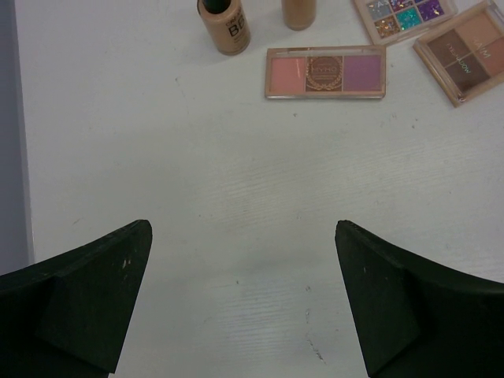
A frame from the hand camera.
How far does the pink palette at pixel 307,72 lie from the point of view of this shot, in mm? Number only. 276
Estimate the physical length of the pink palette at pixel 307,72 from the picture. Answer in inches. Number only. 4.1
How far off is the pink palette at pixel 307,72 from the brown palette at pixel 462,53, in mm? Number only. 129
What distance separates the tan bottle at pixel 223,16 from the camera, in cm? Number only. 24.6
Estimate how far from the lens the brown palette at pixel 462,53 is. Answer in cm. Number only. 25.6
